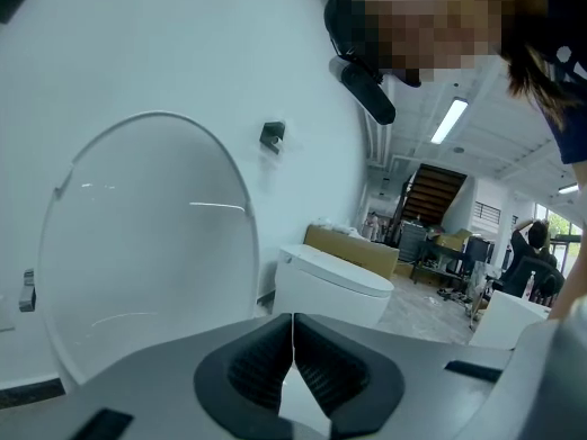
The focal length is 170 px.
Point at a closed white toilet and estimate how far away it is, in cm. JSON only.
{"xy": [332, 281], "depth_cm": 87.1}
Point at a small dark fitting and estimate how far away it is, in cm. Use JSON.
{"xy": [273, 135], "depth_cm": 76.3}
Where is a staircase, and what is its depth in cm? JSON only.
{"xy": [435, 189], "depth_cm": 386.8}
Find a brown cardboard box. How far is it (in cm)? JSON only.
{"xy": [352, 248], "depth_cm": 142.6}
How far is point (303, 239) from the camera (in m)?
1.628
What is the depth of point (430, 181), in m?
3.874
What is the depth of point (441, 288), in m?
2.822
